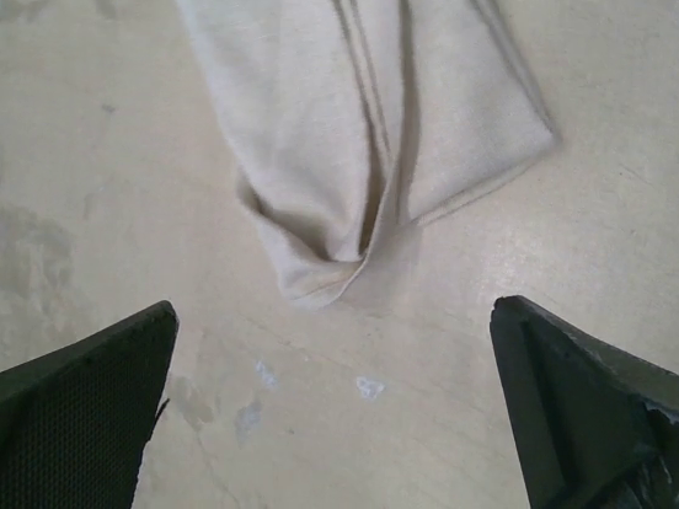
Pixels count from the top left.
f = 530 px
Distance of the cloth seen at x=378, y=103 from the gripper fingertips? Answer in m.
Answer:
0.144 metres.
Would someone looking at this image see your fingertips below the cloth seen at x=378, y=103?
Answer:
Yes.
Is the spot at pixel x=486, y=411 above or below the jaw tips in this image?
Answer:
Below.
